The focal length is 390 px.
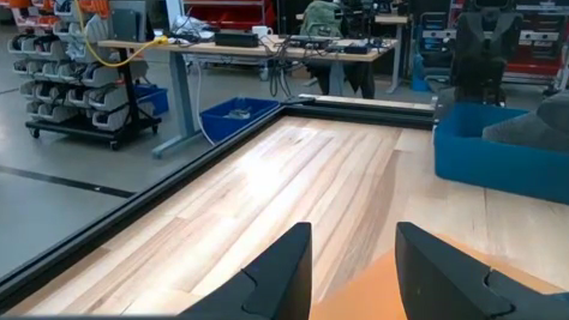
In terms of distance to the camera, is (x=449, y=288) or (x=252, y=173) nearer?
(x=449, y=288)

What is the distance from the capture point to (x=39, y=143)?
330.5cm

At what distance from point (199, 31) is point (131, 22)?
436 millimetres

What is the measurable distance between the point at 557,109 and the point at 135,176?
256.9cm

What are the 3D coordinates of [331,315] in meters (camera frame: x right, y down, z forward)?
(0.040, 0.130, 0.317)

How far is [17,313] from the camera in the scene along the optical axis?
1.119ft

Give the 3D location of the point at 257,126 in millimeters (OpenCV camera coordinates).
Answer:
(-49, -62, 739)

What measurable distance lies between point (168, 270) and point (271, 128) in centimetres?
42.3

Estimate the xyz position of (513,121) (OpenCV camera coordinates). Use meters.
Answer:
(0.314, -0.053, 0.508)

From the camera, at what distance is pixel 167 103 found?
360.4cm

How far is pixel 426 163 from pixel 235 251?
33.7 centimetres

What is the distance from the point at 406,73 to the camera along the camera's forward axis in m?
3.997

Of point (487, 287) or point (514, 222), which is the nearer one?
point (487, 287)

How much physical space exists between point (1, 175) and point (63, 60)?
90.3 centimetres

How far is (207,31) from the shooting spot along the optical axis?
2.777 metres

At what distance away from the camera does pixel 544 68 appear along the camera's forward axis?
352.2cm

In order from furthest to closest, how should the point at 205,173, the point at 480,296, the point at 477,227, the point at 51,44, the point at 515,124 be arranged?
the point at 51,44 → the point at 205,173 → the point at 515,124 → the point at 477,227 → the point at 480,296

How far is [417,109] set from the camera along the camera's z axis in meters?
0.793

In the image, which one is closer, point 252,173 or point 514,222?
point 514,222

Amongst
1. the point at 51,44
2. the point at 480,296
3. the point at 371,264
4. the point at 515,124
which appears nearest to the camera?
the point at 480,296

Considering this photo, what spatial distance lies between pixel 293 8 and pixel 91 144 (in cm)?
279.1

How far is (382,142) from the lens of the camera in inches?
26.56

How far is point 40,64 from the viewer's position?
10.255 ft
